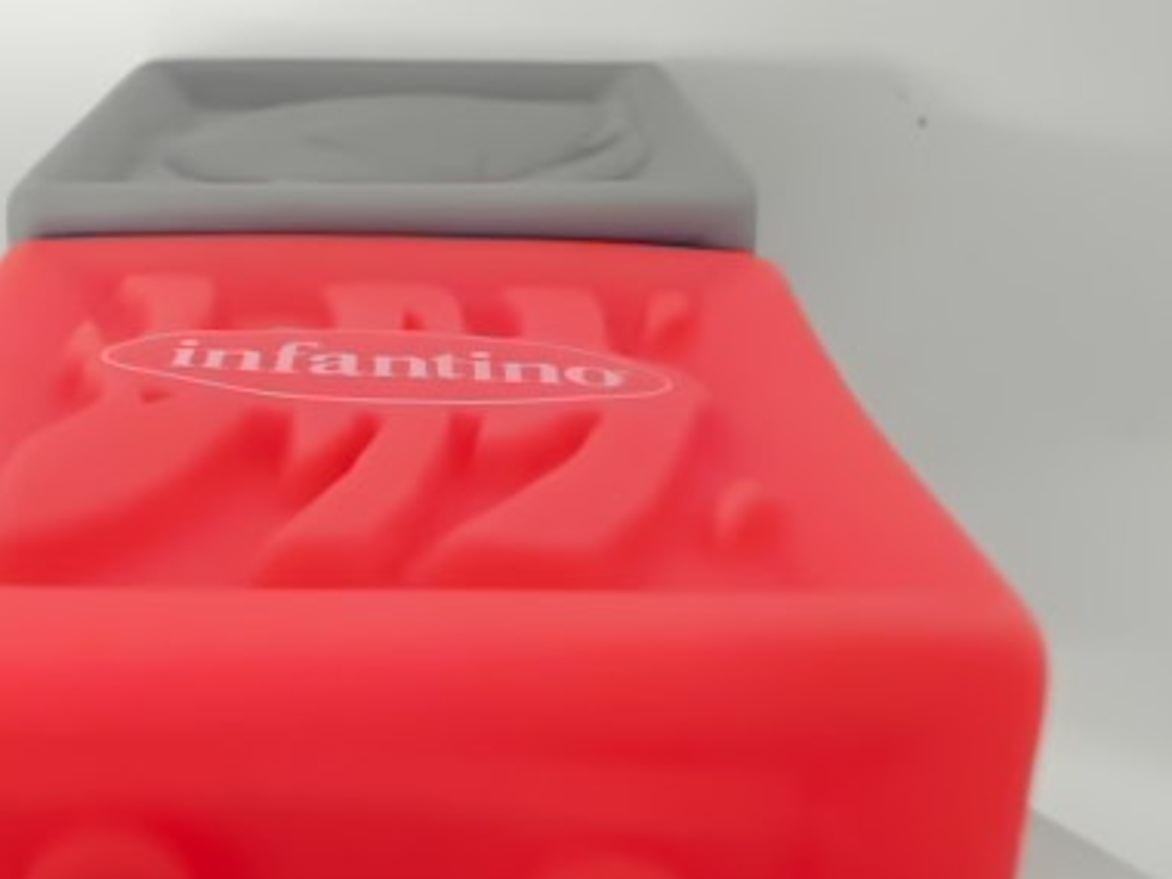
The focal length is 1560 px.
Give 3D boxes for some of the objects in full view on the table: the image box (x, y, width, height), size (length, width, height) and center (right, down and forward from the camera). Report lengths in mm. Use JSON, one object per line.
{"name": "gray rubber block", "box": [9, 59, 747, 191], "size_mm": [54, 6, 53], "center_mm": [-15, -27, 134]}

